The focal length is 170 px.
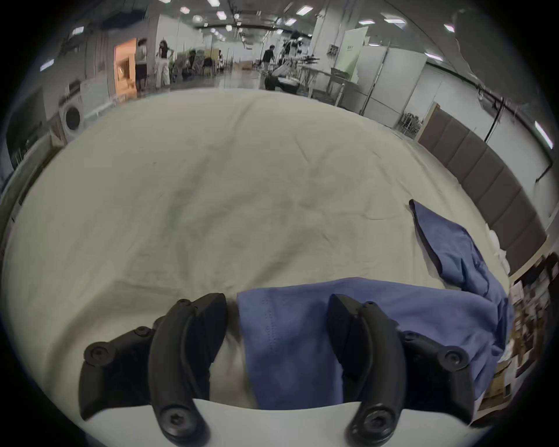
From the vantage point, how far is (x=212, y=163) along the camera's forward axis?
16.6 cm

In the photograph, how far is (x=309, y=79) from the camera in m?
2.92

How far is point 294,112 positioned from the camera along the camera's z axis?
347 mm

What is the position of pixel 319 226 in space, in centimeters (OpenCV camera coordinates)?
(3.4, 0.2, 13.7)

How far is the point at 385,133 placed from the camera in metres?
0.45

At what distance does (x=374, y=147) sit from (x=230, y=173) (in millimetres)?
330

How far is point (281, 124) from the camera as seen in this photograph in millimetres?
270

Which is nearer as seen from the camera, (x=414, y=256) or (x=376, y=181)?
(x=414, y=256)

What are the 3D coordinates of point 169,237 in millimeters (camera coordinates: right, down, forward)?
(-82, 10, 106)

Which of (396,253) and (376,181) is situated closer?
(396,253)

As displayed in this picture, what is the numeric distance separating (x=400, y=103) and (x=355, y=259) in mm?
3047

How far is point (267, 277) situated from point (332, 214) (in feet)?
0.28

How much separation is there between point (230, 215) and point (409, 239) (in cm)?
18.8

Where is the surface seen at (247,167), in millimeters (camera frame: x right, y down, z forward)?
(-35, -62, 170)

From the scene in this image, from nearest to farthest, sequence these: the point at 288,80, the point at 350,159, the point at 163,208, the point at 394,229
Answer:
the point at 163,208
the point at 394,229
the point at 350,159
the point at 288,80

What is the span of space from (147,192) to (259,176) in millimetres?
117

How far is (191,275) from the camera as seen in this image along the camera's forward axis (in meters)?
0.09

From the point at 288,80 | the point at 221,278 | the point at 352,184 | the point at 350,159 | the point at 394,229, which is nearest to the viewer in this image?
the point at 221,278

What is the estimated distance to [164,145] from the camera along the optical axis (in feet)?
0.60

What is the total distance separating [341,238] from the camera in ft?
0.43

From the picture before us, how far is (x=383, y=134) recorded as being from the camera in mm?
431

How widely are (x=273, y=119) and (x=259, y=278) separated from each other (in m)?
0.30

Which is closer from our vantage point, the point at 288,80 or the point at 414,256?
the point at 414,256
